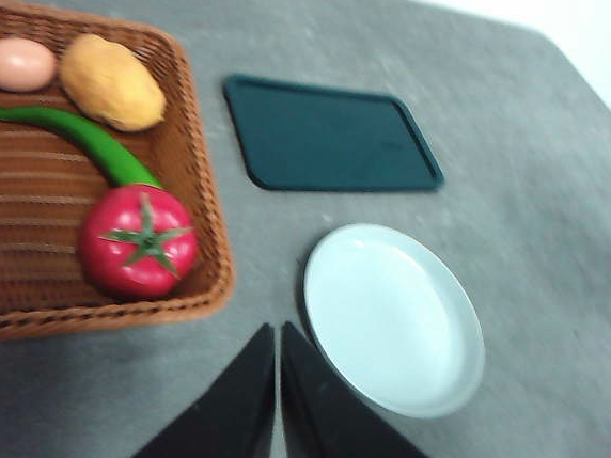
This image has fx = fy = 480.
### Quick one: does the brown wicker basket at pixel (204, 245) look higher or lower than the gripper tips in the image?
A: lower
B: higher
B

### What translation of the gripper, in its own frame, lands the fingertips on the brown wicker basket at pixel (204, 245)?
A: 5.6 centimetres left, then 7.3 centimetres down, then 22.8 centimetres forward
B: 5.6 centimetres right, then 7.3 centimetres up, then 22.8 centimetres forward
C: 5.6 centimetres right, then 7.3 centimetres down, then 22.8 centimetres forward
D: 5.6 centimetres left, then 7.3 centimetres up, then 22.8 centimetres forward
A

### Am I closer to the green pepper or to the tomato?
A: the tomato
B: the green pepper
A

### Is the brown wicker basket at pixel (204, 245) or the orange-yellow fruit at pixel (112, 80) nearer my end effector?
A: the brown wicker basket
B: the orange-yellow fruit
A

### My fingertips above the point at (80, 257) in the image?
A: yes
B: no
B

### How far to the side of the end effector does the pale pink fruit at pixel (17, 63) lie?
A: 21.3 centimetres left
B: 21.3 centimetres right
A

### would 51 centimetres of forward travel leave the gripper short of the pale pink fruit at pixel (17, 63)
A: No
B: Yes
A

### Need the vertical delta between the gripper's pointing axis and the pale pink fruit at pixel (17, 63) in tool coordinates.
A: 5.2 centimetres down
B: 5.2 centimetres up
B

